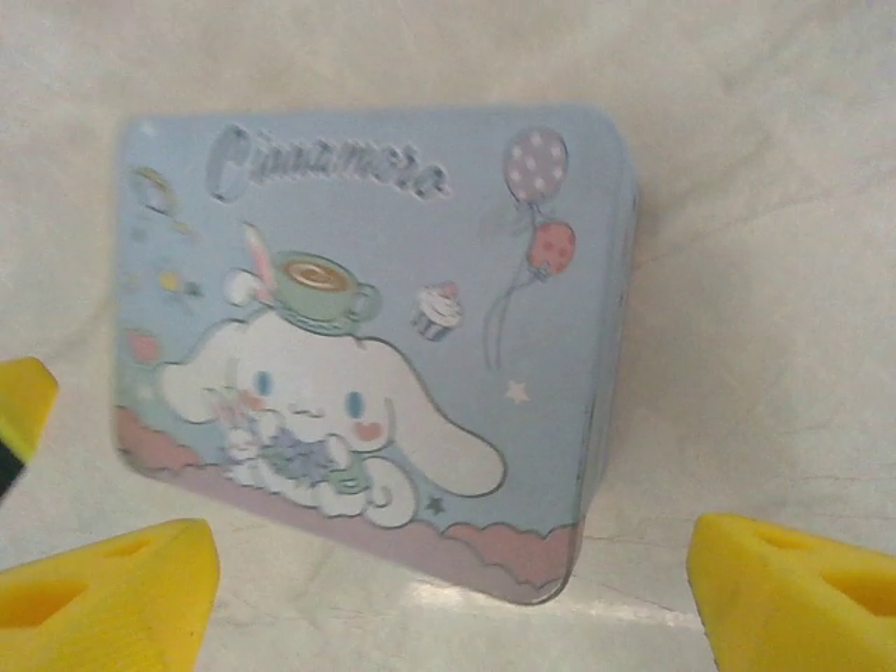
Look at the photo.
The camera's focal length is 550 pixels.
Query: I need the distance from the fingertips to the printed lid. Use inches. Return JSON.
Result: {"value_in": 3.0}
